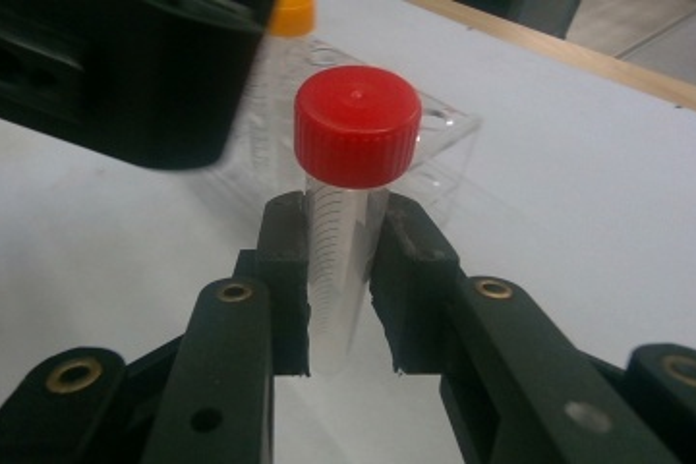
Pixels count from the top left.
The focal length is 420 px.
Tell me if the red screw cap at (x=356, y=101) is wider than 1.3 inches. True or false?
false
